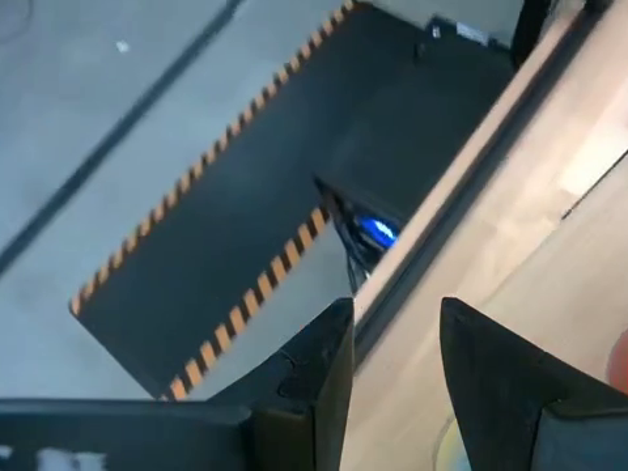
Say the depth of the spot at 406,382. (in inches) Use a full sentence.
The estimated depth of the spot at 406,382 from the camera is 13 in.
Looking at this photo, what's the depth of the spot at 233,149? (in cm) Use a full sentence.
The estimated depth of the spot at 233,149 from the camera is 140 cm.
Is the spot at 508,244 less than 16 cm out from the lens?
No.
